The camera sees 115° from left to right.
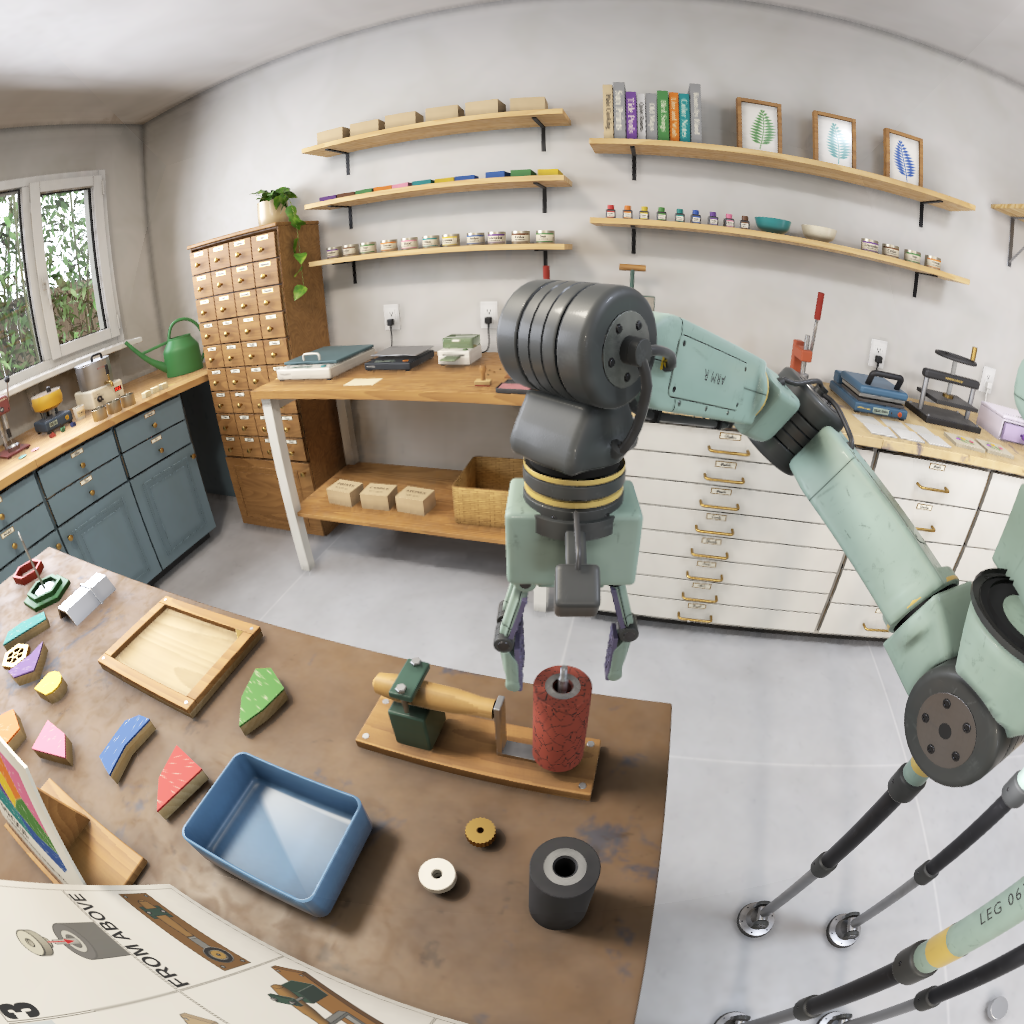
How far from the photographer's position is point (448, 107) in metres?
1.512

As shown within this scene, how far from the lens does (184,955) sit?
21.1 cm

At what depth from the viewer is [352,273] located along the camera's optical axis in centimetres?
209.0

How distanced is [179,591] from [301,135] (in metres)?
2.222

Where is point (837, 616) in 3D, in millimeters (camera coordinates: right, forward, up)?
(1180, 1572, -379)

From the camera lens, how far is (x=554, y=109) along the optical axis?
140.3cm

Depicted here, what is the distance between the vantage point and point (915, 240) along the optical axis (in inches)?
54.57

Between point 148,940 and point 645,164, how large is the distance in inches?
89.08

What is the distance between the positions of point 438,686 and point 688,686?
1.370 meters

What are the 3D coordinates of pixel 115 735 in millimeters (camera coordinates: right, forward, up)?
(-474, 442, -267)

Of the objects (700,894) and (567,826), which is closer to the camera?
(567,826)

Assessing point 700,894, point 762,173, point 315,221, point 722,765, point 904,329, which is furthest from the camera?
point 315,221

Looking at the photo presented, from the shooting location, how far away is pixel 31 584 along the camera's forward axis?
71.5 cm

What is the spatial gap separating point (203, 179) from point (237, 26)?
0.990 metres

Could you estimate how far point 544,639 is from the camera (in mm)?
1821

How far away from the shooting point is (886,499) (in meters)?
0.382

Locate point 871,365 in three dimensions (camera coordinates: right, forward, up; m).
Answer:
(1.480, 1.688, 0.603)

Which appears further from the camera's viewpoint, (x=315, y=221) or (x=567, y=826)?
(x=315, y=221)

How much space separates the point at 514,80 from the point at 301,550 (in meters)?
2.195

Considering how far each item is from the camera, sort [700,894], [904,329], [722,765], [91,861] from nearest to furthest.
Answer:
[91,861] < [700,894] < [722,765] < [904,329]

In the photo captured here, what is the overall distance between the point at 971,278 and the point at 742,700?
1.971 metres

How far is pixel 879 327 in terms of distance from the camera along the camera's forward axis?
1.611 meters

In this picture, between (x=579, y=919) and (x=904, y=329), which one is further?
(x=904, y=329)
